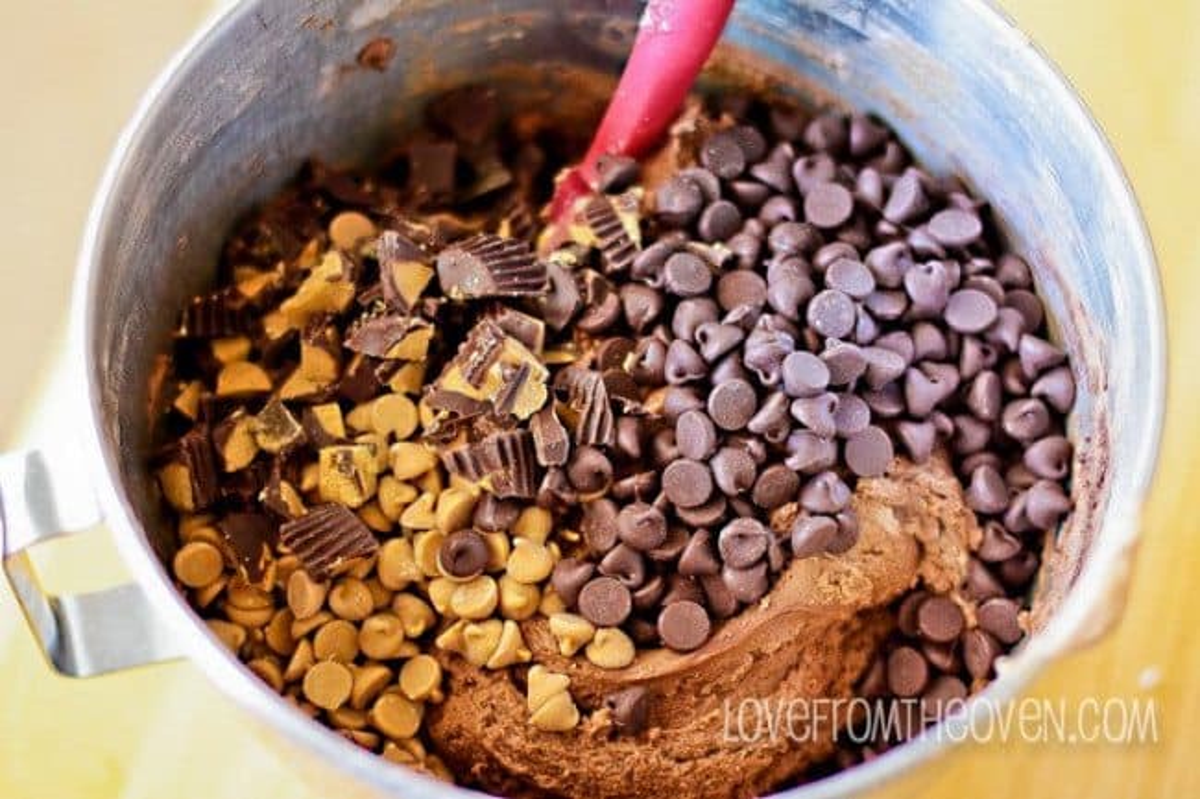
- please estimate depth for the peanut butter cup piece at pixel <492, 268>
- 40.3 cm
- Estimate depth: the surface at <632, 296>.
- 41.0 cm
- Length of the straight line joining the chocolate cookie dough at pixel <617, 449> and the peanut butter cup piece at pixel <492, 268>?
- 4.5 cm
